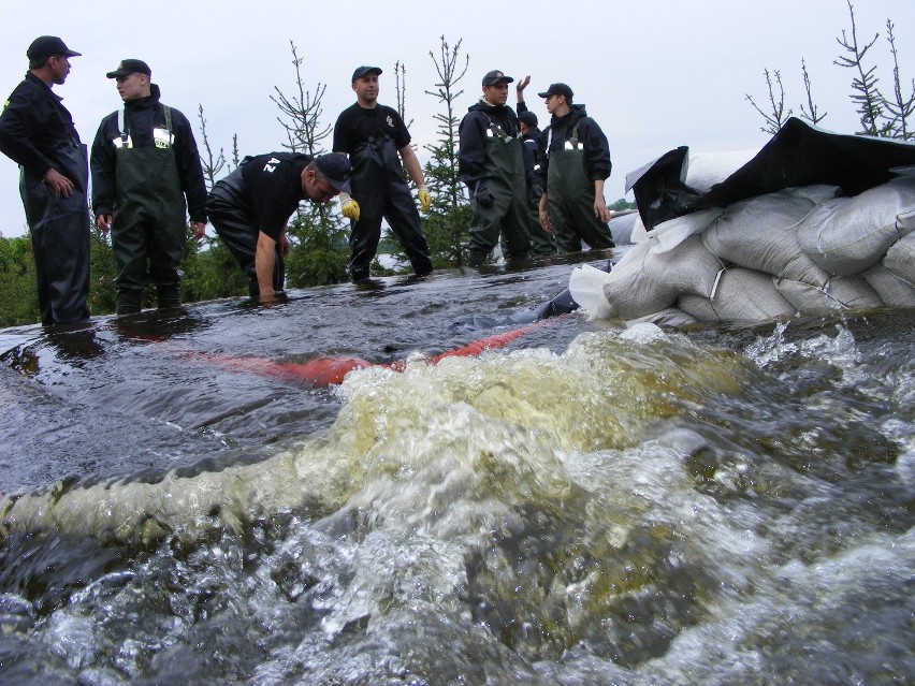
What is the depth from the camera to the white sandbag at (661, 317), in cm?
351.4
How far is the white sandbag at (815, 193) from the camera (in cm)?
309.0
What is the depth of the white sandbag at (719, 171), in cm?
331.1
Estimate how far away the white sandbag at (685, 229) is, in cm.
331.8
